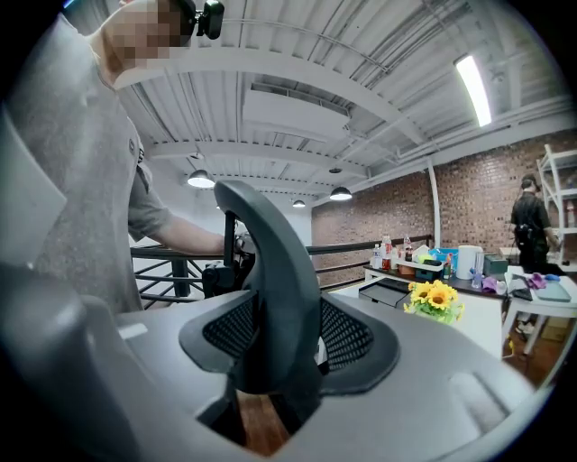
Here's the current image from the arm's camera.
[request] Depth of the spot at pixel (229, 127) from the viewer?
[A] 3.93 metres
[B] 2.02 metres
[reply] [B] 2.02 metres
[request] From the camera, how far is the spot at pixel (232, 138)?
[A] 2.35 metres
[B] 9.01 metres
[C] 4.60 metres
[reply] [A] 2.35 metres
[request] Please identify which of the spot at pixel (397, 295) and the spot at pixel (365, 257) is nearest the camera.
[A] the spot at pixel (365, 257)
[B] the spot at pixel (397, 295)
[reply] [B] the spot at pixel (397, 295)
